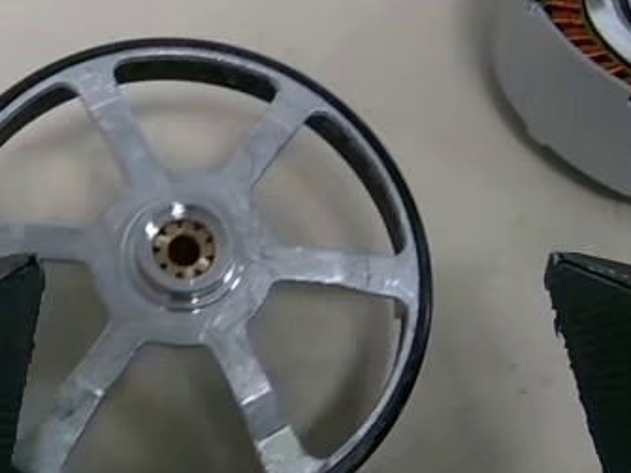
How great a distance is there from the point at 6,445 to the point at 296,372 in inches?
2.30

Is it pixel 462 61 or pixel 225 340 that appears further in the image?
pixel 462 61

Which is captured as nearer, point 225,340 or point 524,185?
point 225,340

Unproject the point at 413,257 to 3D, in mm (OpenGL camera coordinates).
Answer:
(15, -3, -120)

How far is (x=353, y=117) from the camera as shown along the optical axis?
5.11 inches

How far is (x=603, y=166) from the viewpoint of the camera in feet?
0.516

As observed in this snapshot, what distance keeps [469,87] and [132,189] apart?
0.099m

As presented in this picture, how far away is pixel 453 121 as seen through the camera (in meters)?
0.173

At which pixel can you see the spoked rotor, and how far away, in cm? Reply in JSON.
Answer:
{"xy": [181, 279], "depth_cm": 10.8}

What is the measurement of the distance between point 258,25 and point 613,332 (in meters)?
0.125

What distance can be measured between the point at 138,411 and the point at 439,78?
0.107 m

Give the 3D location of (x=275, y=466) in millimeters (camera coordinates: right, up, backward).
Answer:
(-6, -32, -104)

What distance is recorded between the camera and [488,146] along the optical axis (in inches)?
6.68

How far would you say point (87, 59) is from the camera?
123 mm

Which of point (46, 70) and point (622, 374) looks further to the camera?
point (46, 70)

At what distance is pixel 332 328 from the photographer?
138 millimetres

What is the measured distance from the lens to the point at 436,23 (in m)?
0.194

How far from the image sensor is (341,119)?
0.423 ft
